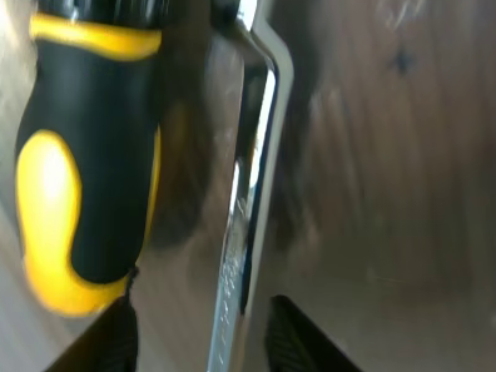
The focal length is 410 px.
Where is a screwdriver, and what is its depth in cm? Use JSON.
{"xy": [88, 130], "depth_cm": 7.6}
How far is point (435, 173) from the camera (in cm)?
10.1
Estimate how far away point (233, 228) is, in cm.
11.2
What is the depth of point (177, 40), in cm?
9.4
